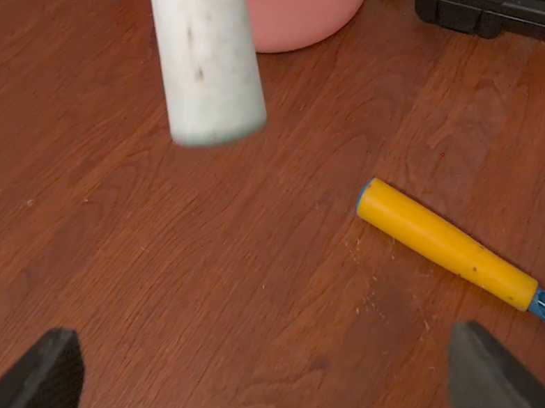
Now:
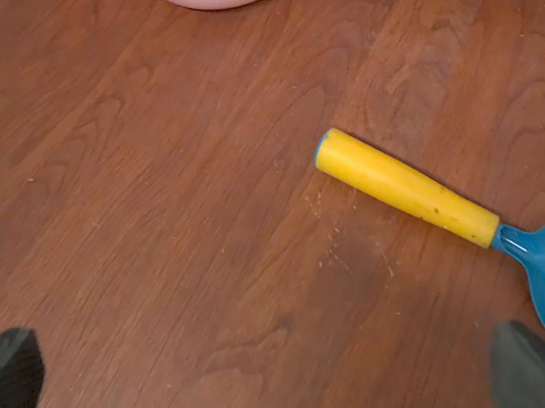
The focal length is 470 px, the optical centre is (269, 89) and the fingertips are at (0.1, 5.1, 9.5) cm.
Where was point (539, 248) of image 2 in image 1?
out of view
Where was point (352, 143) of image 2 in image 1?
[393, 195]
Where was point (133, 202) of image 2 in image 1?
[180, 232]
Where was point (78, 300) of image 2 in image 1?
[124, 320]
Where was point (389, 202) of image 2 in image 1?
[428, 256]
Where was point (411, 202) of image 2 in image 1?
[450, 259]
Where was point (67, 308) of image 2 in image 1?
[114, 327]
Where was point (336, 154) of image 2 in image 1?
[378, 204]
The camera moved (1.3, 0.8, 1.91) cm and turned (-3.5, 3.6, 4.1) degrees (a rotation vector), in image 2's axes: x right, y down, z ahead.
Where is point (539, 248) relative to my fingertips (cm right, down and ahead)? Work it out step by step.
In image 1: out of view, so can't triangulate
Estimated depth ≈ 23.7 cm
Right of the camera ≈ 13.7 cm
Down from the camera ≈ 7.5 cm
Offset = (right, down, depth) − fingertips = (13.7, 7.5, 23.7) − (0.1, 5.1, 9.5) = (13.6, 2.4, 14.2) cm
Between the fingers? no
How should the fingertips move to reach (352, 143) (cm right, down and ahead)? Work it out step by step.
In image 1: (393, 195)
Lens distortion: small
Without the rotation = (393, 195) rotated by (3.5, -3.6, -4.1) degrees = (367, 156)
Parallax in x = 367 − 352 = 15 px
Pixels from centre = 367 − 269 = 98 px
Depth = (focal length × move right − pixels from centre × move ahead) / parallax = (470 × 1.3 − 98 × 1.91) / 15 = (611 − 187.18) / 15 = 423.82 / 15 = 28.3 cm
Right of the camera ≈ 5.0 cm
Down from the camera ≈ 3.1 cm
Offset = (right, down, depth) − fingertips = (5.0, 3.1, 28.3) − (0.1, 5.1, 9.5) = (4.9, -2.0, 18.8) cm
Between the fingers? no
